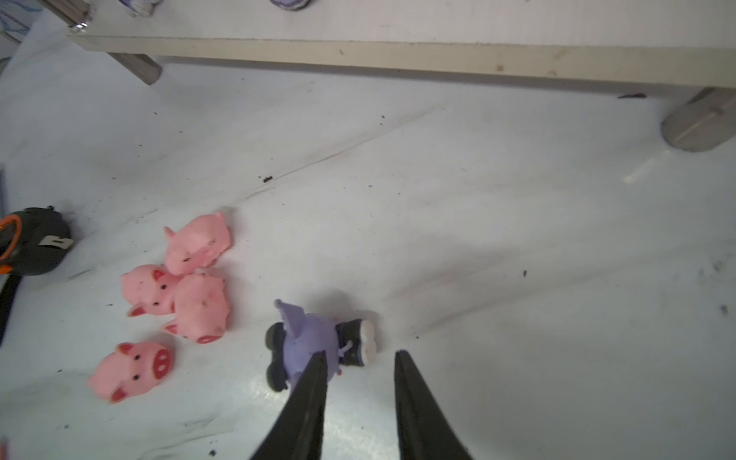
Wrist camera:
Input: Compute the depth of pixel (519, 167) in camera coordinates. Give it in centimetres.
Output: 16.0 centimetres
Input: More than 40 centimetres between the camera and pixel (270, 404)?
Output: no
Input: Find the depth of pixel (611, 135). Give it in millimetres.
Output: 150 millimetres
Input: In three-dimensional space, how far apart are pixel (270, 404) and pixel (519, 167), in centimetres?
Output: 20.8 centimetres
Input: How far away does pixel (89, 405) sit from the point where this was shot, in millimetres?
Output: 198 millimetres
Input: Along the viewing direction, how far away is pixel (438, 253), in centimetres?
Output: 15.9 centimetres
